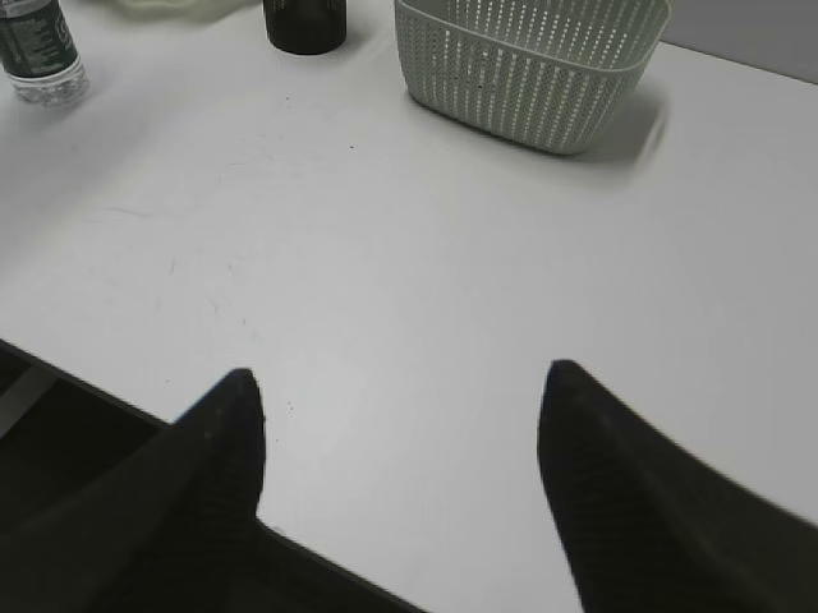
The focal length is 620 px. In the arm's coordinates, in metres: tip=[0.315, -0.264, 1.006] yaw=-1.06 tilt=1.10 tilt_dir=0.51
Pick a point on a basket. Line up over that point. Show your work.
Basket: at (538, 73)
Where the gripper would land: below the image
Error right in the image: about 0.104 m
Error up in the image: about 0.349 m
Image right, in the arm's axes = (cos(yaw), sin(yaw)) = (cos(-1.06), sin(-1.06)) = (0.489, -0.872)
Image up, in the arm's axes = (-sin(yaw), cos(yaw)) = (0.872, 0.489)
Move = error right * image right + error up * image up = 0.104 * (0.489, -0.872) + 0.349 * (0.872, 0.489) = (0.355, 0.080) m
Goal = tip + move = (0.315, -0.264) + (0.355, 0.080) = (0.670, -0.184) m
Length of the move = sqrt(0.355^2 + 0.080^2) = 0.364 m
Lined up already (within 0.02 m)? 0.364 >= 0.02, so no
